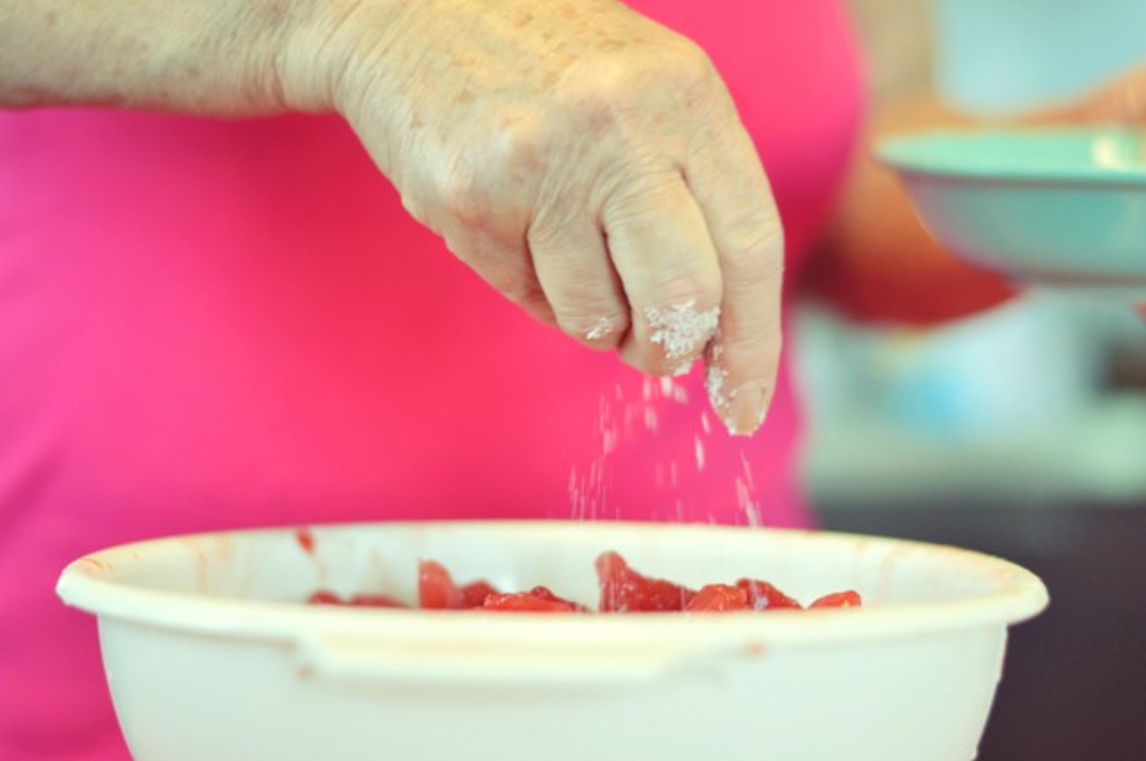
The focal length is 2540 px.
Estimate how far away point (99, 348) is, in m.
0.943
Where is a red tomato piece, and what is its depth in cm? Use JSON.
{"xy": [529, 602], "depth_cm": 75.1}
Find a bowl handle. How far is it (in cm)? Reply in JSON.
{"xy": [486, 666], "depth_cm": 64.5}
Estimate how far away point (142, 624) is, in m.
0.691
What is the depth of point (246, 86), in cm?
83.8
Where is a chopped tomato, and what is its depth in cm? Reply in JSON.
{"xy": [636, 589], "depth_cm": 84.6}
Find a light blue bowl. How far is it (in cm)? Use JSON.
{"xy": [1032, 201], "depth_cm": 99.8}
